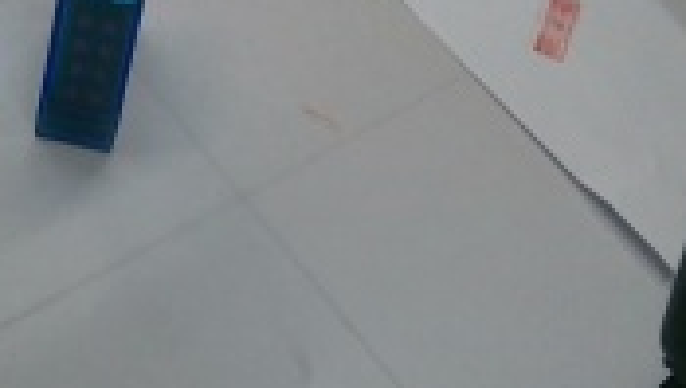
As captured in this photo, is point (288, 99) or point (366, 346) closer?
point (366, 346)

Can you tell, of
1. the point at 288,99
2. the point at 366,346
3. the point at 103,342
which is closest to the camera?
the point at 103,342

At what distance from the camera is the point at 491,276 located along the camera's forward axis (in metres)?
0.249

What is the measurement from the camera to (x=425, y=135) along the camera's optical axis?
0.271m

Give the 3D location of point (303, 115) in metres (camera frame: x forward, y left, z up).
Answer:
(0.258, 0.013, 0.023)

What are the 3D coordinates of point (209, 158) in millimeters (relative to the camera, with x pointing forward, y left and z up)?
(235, 37, 10)

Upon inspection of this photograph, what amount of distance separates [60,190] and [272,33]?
0.093m

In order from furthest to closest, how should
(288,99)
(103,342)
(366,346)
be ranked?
(288,99) > (366,346) > (103,342)

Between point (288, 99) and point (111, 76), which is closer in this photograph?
point (111, 76)

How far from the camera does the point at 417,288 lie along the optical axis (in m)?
0.236

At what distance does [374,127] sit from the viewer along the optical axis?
26.6 cm

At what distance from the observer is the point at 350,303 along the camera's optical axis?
225 millimetres

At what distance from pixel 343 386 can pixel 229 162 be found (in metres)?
0.070

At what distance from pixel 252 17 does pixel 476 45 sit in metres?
0.079

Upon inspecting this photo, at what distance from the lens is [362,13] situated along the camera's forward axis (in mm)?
294

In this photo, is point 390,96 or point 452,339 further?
point 390,96

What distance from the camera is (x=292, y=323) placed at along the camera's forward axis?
0.704 feet

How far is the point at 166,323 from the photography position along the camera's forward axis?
20.1cm

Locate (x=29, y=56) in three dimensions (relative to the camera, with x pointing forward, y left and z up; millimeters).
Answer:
(232, 88, 39)

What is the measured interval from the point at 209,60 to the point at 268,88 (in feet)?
0.064

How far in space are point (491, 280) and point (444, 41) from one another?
0.092 m

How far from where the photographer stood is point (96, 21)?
0.632ft
